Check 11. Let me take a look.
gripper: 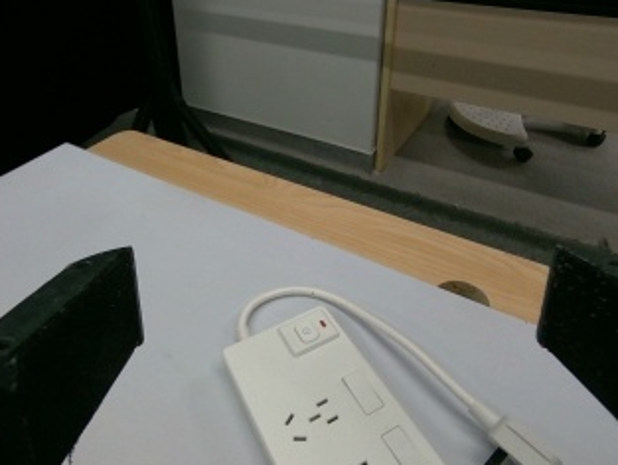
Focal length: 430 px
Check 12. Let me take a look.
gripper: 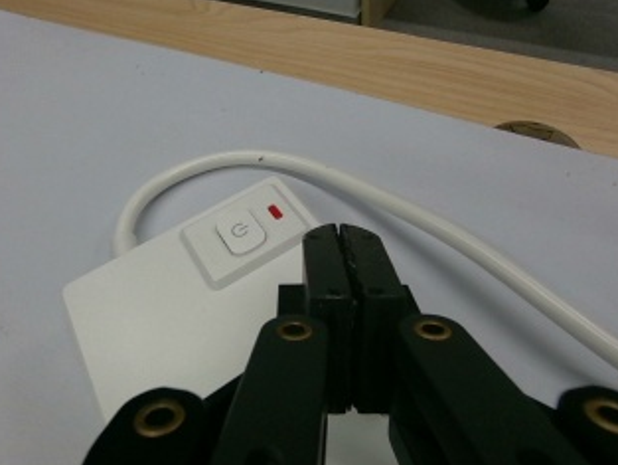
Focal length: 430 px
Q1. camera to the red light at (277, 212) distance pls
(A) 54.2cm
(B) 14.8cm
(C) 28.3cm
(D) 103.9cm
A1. B

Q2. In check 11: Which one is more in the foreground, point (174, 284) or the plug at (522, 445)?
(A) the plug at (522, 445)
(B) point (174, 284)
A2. A

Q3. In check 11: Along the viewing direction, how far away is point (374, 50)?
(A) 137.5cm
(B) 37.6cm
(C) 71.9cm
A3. A

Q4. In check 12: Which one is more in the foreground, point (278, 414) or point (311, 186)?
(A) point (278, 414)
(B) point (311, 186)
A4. A

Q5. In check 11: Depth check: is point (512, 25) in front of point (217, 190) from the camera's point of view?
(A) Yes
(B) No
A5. B

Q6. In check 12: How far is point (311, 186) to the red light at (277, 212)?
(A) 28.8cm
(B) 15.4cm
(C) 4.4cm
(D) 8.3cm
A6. C

